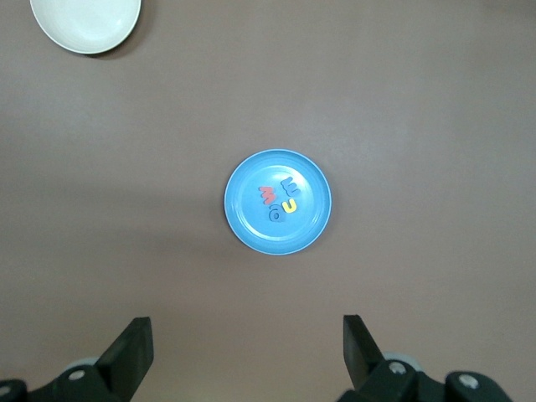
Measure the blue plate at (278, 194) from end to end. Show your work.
Real size ≈ 19.7 cm
Edges: (224, 201), (331, 201)
Apparent size = 331 - 224 = 107 px
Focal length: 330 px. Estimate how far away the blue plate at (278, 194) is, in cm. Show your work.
Depth = focal length · real size / apparent size = 330 · 19.7 / 107 = 60.8 cm
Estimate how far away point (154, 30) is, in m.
0.594
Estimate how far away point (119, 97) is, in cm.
60.8
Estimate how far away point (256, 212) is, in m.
0.620
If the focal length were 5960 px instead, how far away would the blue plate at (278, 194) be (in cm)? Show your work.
Depth = focal length · real size / apparent size = 5960 · 19.7 / 107 = 1097.3 cm
